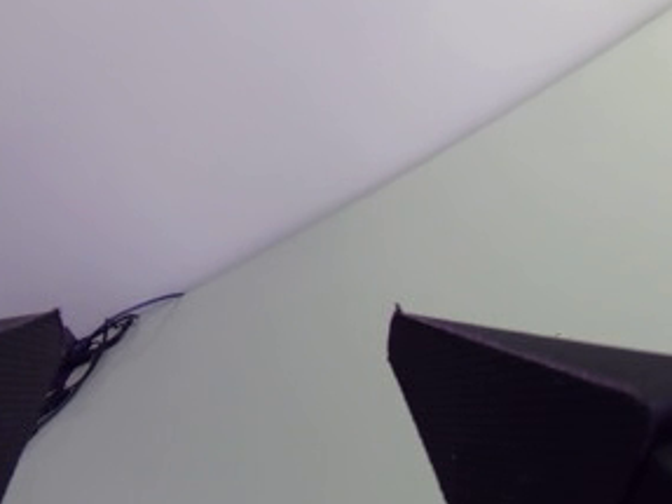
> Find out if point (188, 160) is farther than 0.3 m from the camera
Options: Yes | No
Yes
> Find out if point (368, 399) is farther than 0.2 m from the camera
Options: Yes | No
Yes
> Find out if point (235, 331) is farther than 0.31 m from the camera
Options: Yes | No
Yes
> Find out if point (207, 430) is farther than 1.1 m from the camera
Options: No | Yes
No
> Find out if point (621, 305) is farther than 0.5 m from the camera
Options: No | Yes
No
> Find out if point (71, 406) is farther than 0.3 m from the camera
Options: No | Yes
Yes
